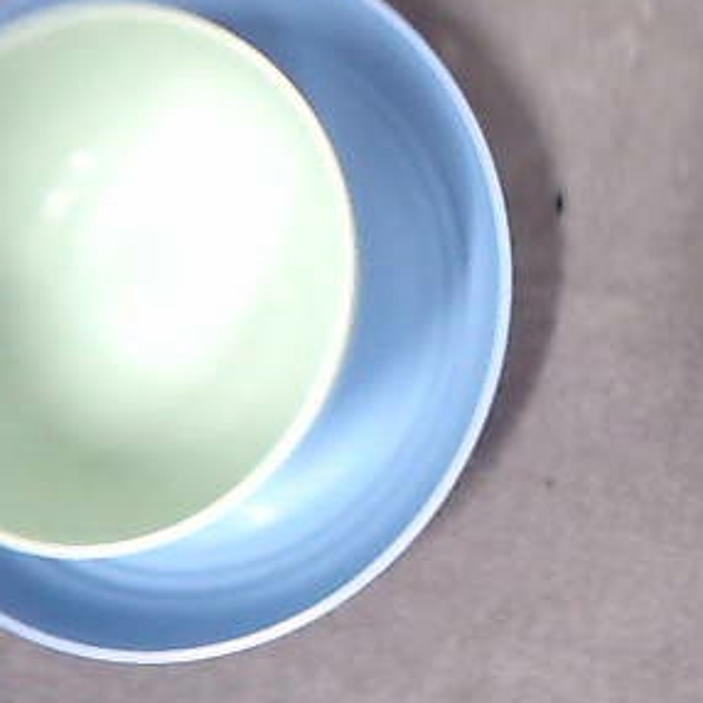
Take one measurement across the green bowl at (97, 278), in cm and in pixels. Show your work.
True span: about 13.7 cm
Opposite edges: (97, 3), (97, 556)
Span in pixels = 556 - 3 = 553 px
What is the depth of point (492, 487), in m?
0.304
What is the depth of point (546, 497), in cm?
30.0
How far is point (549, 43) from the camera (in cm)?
31.0
